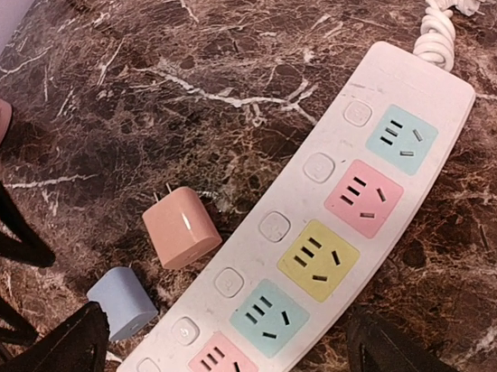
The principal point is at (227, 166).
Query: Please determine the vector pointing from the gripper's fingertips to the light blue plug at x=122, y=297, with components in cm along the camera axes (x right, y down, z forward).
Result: (-7.4, 4.0, 10.3)
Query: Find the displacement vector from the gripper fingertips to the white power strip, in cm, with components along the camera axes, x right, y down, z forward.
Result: (4.0, -0.4, 6.6)
